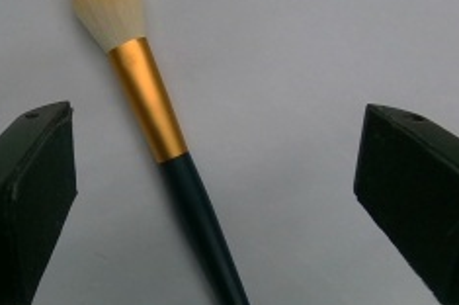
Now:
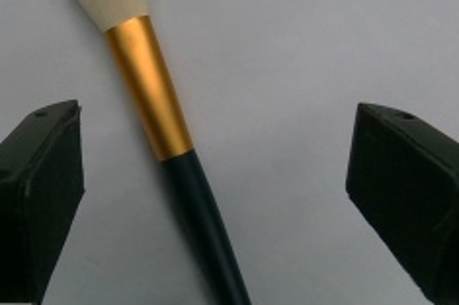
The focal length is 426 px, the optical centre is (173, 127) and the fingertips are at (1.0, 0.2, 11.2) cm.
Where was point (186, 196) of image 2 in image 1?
[183, 194]
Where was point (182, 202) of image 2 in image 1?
[180, 199]
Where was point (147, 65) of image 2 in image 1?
[145, 80]
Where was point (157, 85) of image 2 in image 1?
[154, 96]
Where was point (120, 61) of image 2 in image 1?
[121, 77]
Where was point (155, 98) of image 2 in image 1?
[153, 108]
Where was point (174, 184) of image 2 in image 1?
[172, 185]
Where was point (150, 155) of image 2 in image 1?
[149, 159]
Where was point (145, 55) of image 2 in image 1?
[144, 71]
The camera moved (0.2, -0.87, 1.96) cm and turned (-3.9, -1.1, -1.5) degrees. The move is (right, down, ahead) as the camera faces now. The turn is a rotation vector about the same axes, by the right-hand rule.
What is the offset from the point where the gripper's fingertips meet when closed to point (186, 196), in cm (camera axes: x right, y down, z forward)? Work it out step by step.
Same point in image 1: (183, 194)
Lens distortion: small
With the camera's turn undone = (183, 194) rotated by (3.9, 1.1, 1.5) degrees = (190, 165)
Shift in y = 165 − 196 = -31 px
Pixels from centre = 165 − 127 = 38 px
Depth = (focal length × move down − pixels from centre × move ahead) ÷ shift = (426 × (-0.87) − 38 × 1.96) ÷ (-31) = (-370.62 − 74.48) ÷ (-31) = -445.1 ÷ (-31) = 14.4 cm
Right of the camera = (x − centre x) × depth ÷ focal length = (186 − 173) × 14.4 ÷ 426 = 0.4 cm
Down from the camera = (y − centre y) × depth ÷ focal length = (196 − 127) × 14.4 ÷ 426 = 2.3 cm
Offset = (right, down, depth) − fingertips = (0.4, 2.3, 14.4) − (1.0, 0.2, 11.2) = (-0.6, 2.1, 3.2) cm
Would closing now pinch that exact spot? no
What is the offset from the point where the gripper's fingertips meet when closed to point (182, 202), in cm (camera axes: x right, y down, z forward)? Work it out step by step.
Same point in image 1: (180, 199)
Lens distortion: small
With the camera's turn undone = (180, 199) rotated by (3.9, 1.1, 1.5) degrees = (187, 170)
Shift in y = 170 − 202 = -32 px
Pixels from centre = 170 − 127 = 43 px
Depth = (focal length × move down − pixels from centre × move ahead) ÷ shift = (426 × (-0.87) − 43 × 1.96) ÷ (-32) = (-370.62 − 84.28) ÷ (-32) = -454.9 ÷ (-32) = 14.2 cm
Right of the camera = (x − centre x) × depth ÷ focal length = (182 − 173) × 14.2 ÷ 426 = 0.3 cm
Down from the camera = (y − centre y) × depth ÷ focal length = (202 − 127) × 14.2 ÷ 426 = 2.5 cm
Offset = (right, down, depth) − fingertips = (0.3, 2.5, 14.2) − (1.0, 0.2, 11.2) = (-0.7, 2.3, 3.0) cm
Would closing now pinch that exact spot? no
